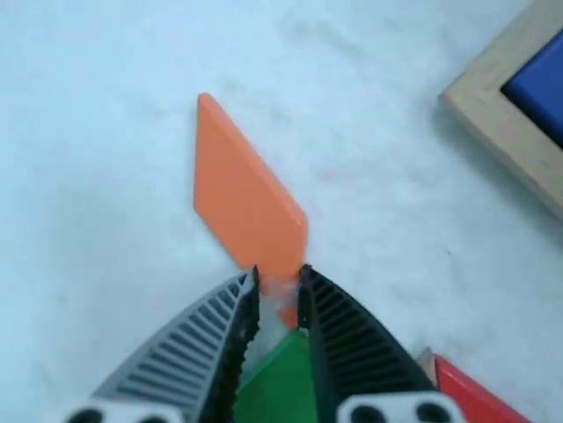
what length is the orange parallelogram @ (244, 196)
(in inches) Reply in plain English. Lengthwise, the orange parallelogram @ (244, 196) comes in at around 1.9 in.
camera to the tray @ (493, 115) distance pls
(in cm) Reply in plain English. Looking through the camera, the tray @ (493, 115) is about 10.2 cm away.
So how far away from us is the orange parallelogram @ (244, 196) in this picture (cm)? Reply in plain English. The distance between the lens and the orange parallelogram @ (244, 196) is 11.7 cm.
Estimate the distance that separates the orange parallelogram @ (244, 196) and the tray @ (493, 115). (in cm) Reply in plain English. Measured point to point, the orange parallelogram @ (244, 196) and the tray @ (493, 115) are 7.0 cm apart.
